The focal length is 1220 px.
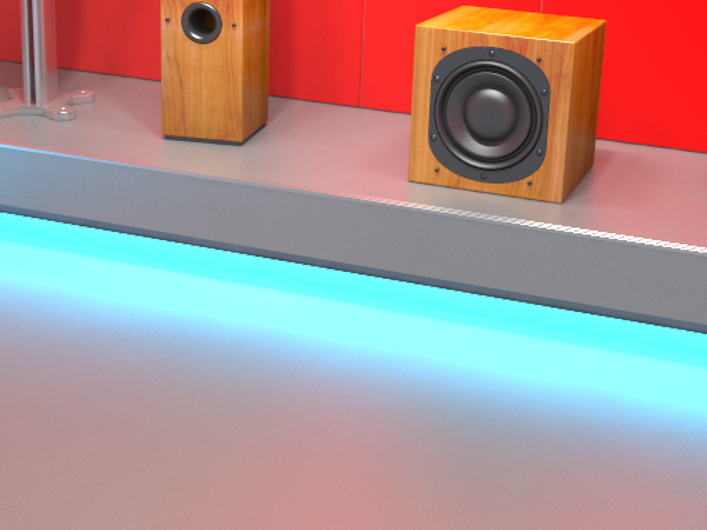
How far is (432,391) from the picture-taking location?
2354 millimetres

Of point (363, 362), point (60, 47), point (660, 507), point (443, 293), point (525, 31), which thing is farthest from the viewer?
point (60, 47)

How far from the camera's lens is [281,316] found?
105 inches

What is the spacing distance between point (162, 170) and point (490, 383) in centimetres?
92

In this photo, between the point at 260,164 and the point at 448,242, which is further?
the point at 260,164

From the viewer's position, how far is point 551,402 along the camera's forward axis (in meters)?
2.32

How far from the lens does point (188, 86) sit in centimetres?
298

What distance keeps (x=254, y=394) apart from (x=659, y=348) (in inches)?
33.9

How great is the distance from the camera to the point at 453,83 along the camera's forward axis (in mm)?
2668

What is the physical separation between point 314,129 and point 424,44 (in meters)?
0.61

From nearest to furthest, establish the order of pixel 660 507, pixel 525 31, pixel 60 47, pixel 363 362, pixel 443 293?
1. pixel 660 507
2. pixel 363 362
3. pixel 525 31
4. pixel 443 293
5. pixel 60 47

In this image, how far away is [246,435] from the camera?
2.18 m

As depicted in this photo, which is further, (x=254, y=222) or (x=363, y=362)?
(x=254, y=222)

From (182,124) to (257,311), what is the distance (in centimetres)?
59

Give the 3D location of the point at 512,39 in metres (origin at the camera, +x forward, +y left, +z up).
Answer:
(2.58, -0.34, 0.48)

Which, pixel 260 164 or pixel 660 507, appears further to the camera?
pixel 260 164

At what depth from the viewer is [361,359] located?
8.13 ft

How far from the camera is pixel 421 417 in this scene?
225 centimetres

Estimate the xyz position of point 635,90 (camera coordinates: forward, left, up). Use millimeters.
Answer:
(3121, -735, 453)

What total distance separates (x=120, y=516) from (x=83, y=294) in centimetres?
91

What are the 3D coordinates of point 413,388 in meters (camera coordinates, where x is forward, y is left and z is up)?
(2.36, -0.12, -0.23)

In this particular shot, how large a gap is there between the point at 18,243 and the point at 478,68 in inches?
47.8

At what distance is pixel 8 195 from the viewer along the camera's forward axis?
299 centimetres
